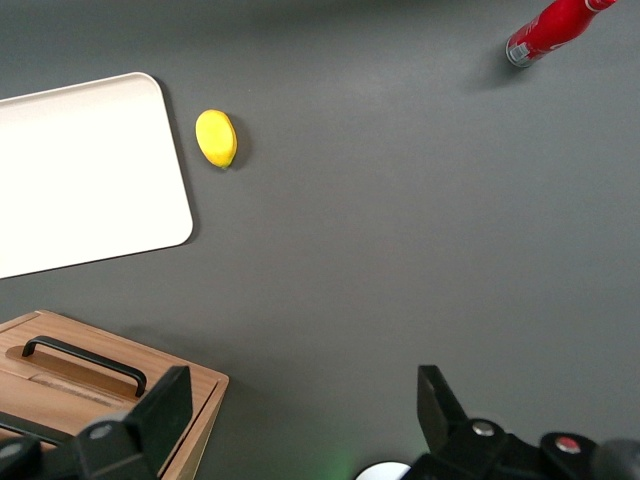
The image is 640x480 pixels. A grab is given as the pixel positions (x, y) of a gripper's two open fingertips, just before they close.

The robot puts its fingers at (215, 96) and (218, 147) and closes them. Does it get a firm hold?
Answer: No

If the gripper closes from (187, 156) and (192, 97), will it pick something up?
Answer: No

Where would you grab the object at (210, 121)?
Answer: [[214, 168], [222, 109]]

